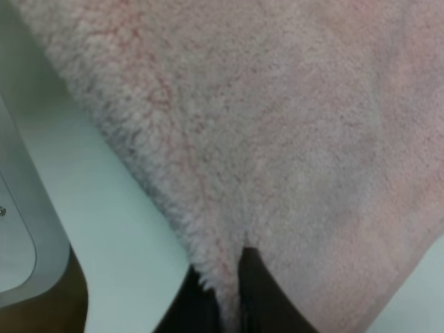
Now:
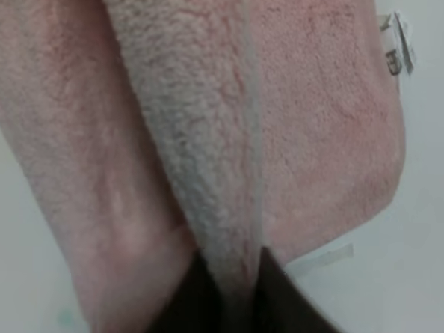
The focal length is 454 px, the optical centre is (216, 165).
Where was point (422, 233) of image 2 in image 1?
out of view
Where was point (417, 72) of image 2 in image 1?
out of view
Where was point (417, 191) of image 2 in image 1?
out of view
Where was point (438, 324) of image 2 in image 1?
out of view
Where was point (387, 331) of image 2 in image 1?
out of view
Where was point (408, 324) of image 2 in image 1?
out of view
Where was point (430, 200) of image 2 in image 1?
out of view
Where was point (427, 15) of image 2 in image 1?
out of view
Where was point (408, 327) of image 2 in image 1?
out of view
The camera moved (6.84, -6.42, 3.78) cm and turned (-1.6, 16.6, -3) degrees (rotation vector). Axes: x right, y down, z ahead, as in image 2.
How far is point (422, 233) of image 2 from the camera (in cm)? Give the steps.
In image 1: out of view, so can't triangulate
Depth by eye ≈ 23.3 cm
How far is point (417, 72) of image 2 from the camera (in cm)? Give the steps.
In image 1: out of view, so can't triangulate
Depth by eye ≈ 20.7 cm
